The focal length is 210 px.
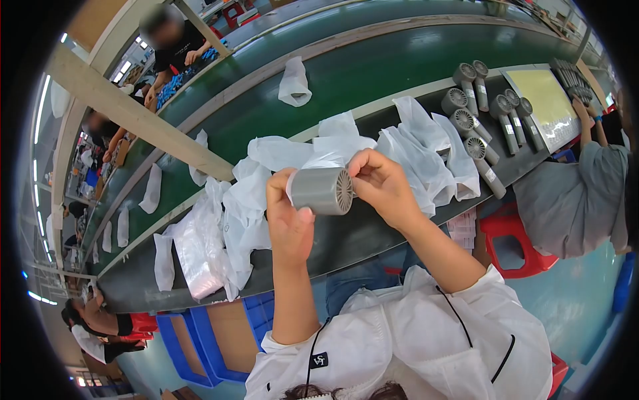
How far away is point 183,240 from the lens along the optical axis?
18.20 inches

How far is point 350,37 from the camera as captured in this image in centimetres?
56.1

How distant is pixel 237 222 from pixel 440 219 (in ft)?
1.54

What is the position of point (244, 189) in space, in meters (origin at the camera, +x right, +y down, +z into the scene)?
(-0.195, -0.022, 0.446)

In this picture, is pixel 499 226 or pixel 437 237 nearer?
pixel 437 237

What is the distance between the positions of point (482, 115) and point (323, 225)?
0.52 meters

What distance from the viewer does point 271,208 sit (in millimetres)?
257

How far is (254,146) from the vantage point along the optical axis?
475 mm

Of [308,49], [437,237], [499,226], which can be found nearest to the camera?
[437,237]

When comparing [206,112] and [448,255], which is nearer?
[448,255]

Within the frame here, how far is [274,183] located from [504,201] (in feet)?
3.65

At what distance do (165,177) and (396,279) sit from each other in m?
0.88

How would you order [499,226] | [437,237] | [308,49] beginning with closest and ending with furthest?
[437,237], [308,49], [499,226]

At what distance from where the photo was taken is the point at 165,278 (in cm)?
45.9

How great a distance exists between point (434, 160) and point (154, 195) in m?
0.89

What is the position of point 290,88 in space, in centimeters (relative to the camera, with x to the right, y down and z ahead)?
(-10.2, -29.2, 48.3)

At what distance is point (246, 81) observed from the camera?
60.5 cm

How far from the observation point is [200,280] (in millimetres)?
428

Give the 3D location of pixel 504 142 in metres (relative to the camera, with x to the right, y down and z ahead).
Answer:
(0.470, -0.149, 0.382)

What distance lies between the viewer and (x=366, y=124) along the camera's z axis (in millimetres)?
439

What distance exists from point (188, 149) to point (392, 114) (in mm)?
463

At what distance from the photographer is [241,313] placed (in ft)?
3.18
